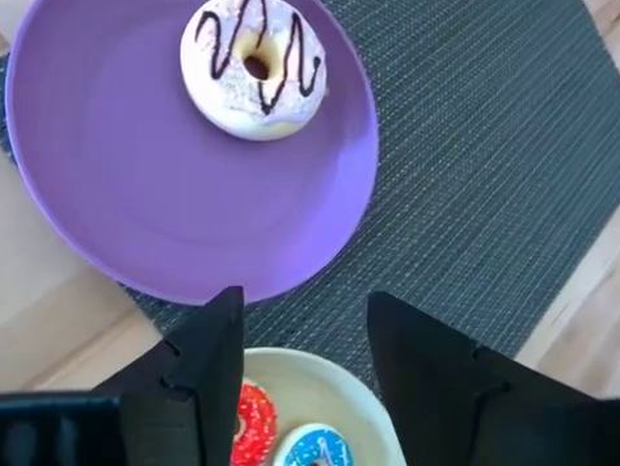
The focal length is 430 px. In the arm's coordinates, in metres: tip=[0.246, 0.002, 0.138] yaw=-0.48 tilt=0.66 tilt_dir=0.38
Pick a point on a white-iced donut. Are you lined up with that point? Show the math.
White-iced donut: pixel (251, 62)
Where the gripper would land, going straight down: (192, 300)
Offset right in the image ≈ 0.027 m
Offset up in the image ≈ 0.129 m
Image right, in the arm's axes = (cos(yaw), sin(yaw)) = (cos(-0.48), sin(-0.48)) = (0.887, -0.462)
Image up, in the arm's axes = (-sin(yaw), cos(yaw)) = (0.462, 0.887)
Move = offset right * image right + offset up * image up = 0.027 * (0.887, -0.462) + 0.129 * (0.462, 0.887) = (0.084, 0.102) m
Goal = tip + move = (0.246, 0.002) + (0.084, 0.102) = (0.330, 0.104) m
Length of the move = sqrt(0.084^2 + 0.102^2) = 0.132 m
Lined up (within 0.02 m)? 0.132 >= 0.02, so no
